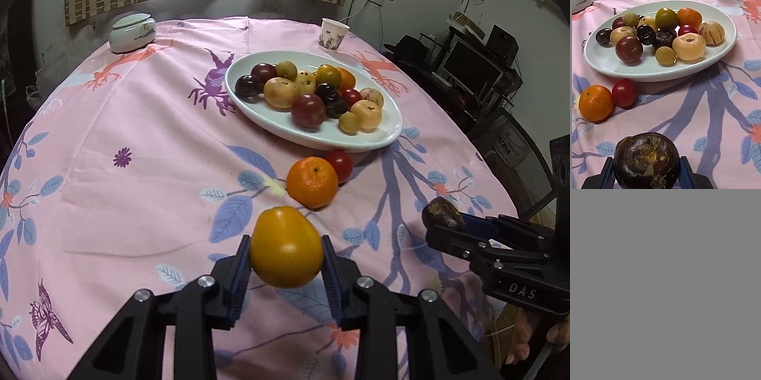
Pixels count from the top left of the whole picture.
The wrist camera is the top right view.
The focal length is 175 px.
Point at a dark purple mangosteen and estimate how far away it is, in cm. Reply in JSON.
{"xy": [646, 165], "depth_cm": 10.2}
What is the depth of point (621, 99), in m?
0.203
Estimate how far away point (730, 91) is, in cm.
19.5
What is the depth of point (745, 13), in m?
0.286
